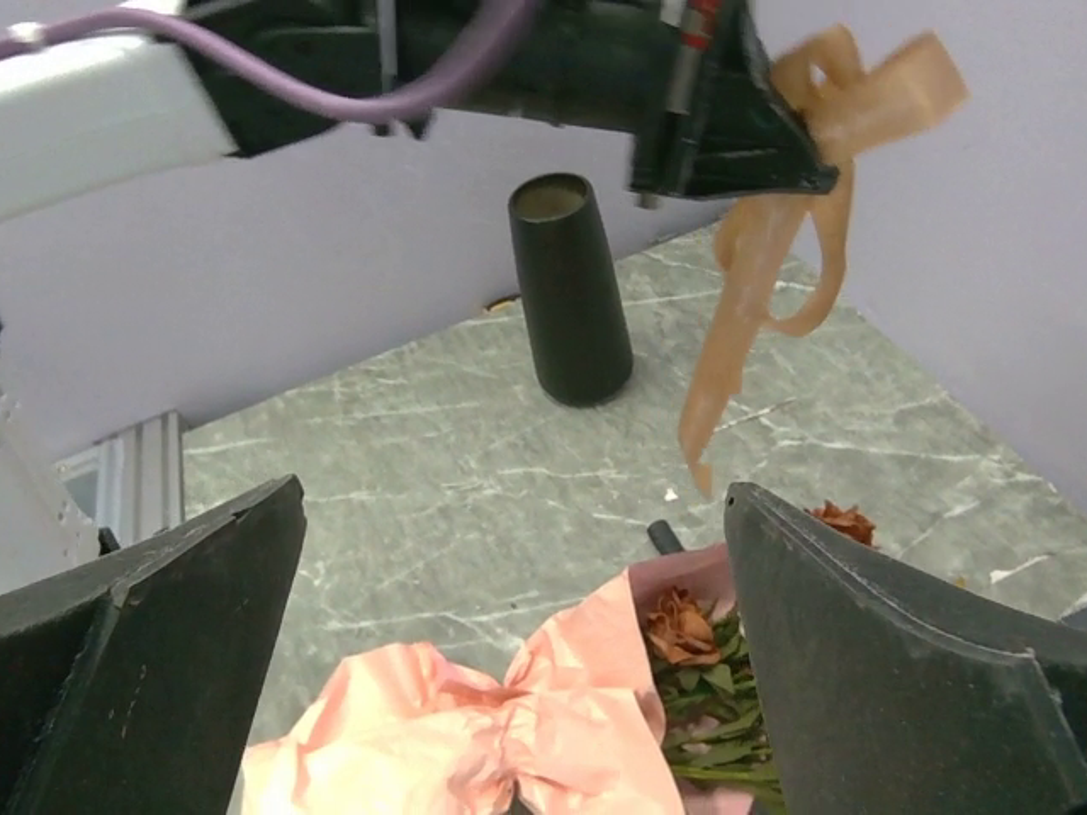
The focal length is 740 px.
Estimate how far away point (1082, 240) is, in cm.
48.6
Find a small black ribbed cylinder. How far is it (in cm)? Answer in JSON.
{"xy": [571, 304], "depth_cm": 64.5}
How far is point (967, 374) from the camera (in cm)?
63.8
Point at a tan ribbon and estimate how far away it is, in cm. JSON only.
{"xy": [861, 109], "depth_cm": 30.3}
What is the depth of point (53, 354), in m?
0.74
